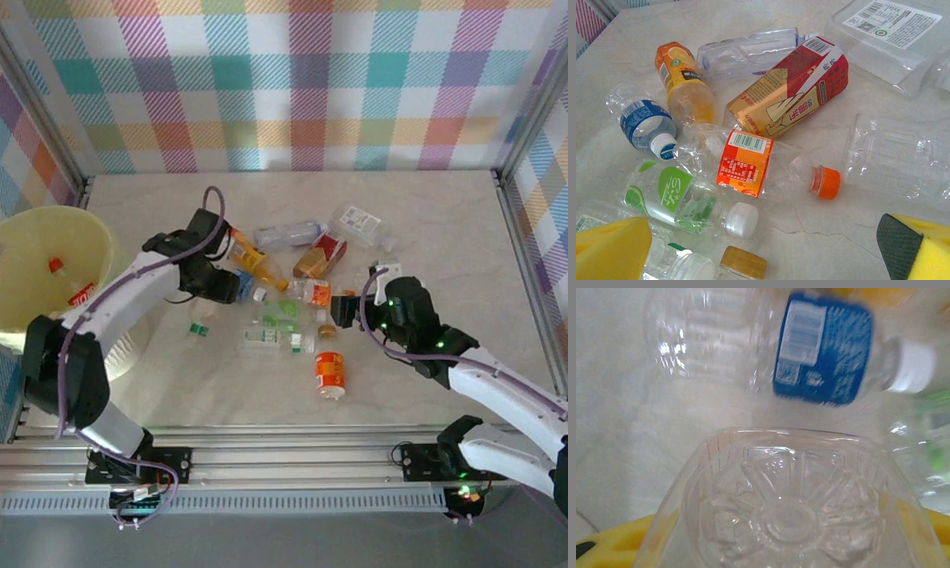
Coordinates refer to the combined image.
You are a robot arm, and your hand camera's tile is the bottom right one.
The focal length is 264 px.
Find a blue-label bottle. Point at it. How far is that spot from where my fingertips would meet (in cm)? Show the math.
Where the fingertips would meet: at (788, 512), depth ≈ 9.3 cm
Blue-label bottle: at (823, 349), depth ≈ 13.1 cm
Forward = object depth - fingertip depth = 13.1 - 9.3 = 3.8 cm
Right of the fingertips ≈ 1.8 cm
Down from the fingertips ≈ -6.7 cm
Distance = √(forward² + right² + down²) = √(3.8² + 1.8² + (-6.7)²) = 7.9 cm
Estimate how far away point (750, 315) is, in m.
0.14
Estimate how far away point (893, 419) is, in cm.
19.7
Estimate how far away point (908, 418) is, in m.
0.19
